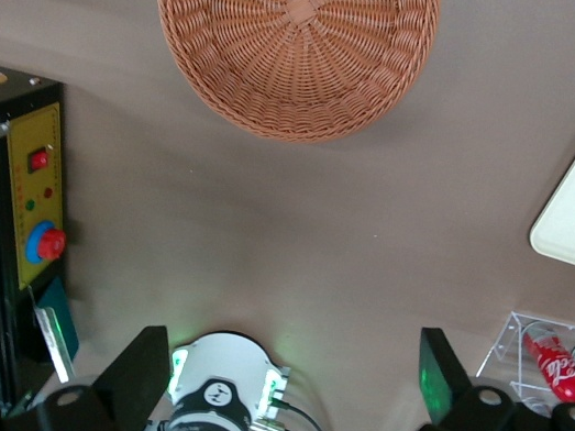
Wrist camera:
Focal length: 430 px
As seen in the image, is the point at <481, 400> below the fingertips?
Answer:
yes
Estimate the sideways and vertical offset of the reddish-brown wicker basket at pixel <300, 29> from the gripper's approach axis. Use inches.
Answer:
0.7 inches to the left, 7.4 inches up
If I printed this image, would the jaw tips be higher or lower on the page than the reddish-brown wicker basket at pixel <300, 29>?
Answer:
lower
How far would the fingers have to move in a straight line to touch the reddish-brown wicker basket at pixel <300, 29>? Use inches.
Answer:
approximately 16.1 inches
